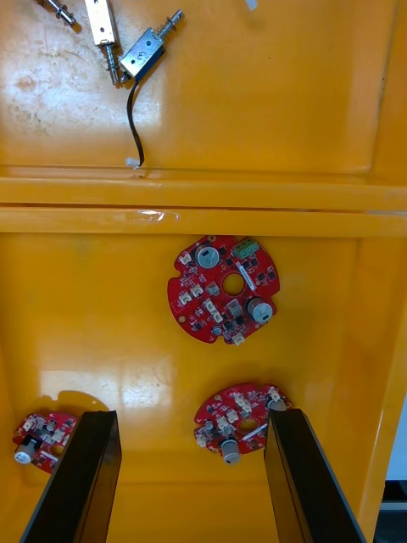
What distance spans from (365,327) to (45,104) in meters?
0.292

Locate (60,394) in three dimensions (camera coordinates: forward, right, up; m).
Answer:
(0.303, -0.123, -0.120)

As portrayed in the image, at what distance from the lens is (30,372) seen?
0.296 m

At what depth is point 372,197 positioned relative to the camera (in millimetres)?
195

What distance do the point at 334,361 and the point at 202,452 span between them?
157 millimetres

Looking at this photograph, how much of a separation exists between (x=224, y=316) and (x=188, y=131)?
0.476 ft

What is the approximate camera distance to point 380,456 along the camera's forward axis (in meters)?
0.251

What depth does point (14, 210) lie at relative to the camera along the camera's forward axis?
7.58 inches

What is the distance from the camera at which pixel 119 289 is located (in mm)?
275

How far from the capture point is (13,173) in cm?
24.1

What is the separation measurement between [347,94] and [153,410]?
307mm

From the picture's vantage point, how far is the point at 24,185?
0.618 feet

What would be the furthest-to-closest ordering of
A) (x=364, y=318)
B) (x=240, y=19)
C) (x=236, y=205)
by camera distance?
(x=364, y=318) > (x=240, y=19) > (x=236, y=205)

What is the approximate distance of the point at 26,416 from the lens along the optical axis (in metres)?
0.309

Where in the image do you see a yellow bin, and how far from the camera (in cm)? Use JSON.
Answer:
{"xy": [102, 322], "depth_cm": 28.3}

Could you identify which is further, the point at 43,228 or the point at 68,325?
the point at 68,325

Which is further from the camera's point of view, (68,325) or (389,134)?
(68,325)

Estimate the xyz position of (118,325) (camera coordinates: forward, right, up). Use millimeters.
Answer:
(284, -66, -53)
